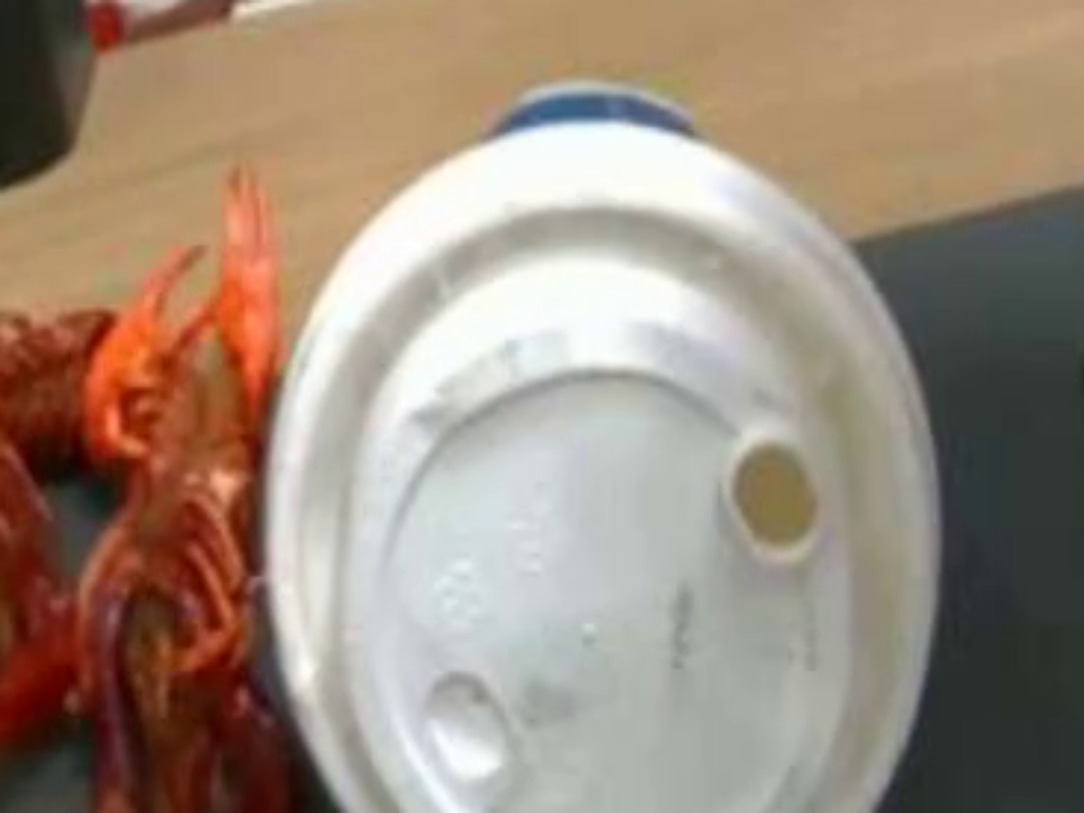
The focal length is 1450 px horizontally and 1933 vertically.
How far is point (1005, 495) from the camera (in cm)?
26.3
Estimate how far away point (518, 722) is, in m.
0.191
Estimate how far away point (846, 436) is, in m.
0.182
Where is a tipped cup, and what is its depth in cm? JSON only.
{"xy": [601, 577], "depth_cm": 18.5}
